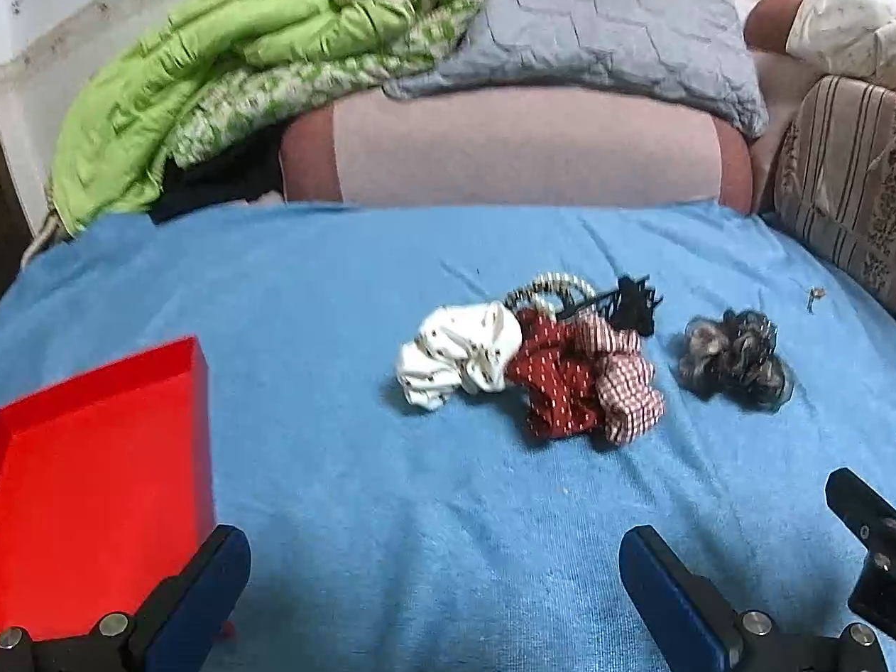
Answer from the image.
If this photo were turned upside down, which would then appear lower in it: the dark red dotted scrunchie at (552, 375) or the pink bolster? the pink bolster
Looking at a see-through print of this image from the printed side, is the red checked scrunchie at (628, 386) to the right or left of the white scrunchie at (457, 354)? right
If a detector's box slid from the pink bolster onto the grey-brown scrunchie at (734, 361) by mistake, did it slide right or left? right
Moving sideways, through which edge could the grey-brown scrunchie at (734, 361) leave the frame after the shorter trip: left or right? right
Should a person facing the camera turn right to look at the red checked scrunchie at (628, 386)? no
Does the grey-brown scrunchie at (734, 361) fail to be nearer the lens than the pink bolster? no
